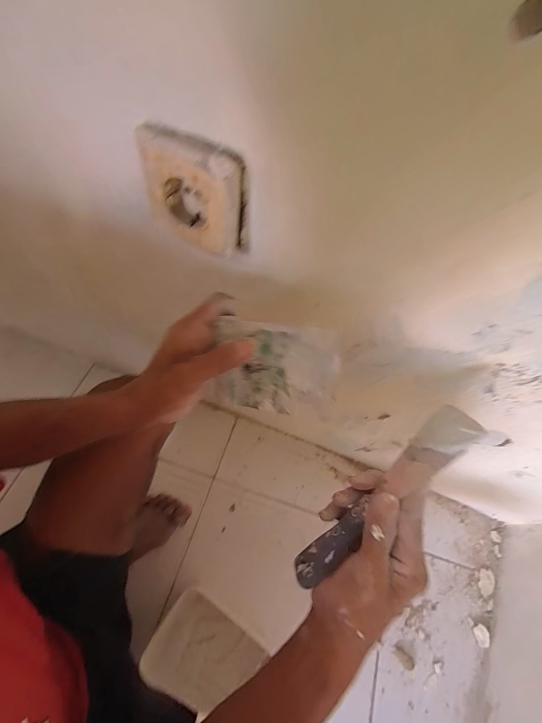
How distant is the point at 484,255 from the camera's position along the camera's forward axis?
0.205 m

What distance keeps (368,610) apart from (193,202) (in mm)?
343

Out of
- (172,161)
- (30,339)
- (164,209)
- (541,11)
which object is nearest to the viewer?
(541,11)

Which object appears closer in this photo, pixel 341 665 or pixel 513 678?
pixel 341 665

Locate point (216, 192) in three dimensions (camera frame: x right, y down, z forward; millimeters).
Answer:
(-39, -122, 218)

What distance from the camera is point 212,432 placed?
73.2cm

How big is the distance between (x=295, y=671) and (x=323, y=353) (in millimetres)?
252

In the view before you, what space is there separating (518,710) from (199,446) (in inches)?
27.95

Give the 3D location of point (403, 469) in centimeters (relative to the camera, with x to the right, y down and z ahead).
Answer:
(11.3, 9.3, 25.9)

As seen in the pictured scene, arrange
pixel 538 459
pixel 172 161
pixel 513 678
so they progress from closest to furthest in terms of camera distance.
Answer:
pixel 172 161, pixel 538 459, pixel 513 678

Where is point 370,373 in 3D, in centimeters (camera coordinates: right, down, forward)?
(12.2, 1.4, 37.0)

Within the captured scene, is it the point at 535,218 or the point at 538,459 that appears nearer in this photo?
the point at 535,218

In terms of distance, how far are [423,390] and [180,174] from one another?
1.115 feet

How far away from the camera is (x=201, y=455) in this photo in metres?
0.707

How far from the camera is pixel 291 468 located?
0.706 metres

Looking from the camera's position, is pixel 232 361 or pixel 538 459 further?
pixel 538 459

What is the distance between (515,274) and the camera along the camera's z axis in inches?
8.28

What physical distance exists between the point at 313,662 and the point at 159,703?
1.079 feet

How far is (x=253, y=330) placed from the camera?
0.254 m

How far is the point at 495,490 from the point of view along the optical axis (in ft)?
1.807

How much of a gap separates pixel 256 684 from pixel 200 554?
1.262ft

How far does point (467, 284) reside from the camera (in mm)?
229

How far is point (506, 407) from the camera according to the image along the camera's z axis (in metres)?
0.333
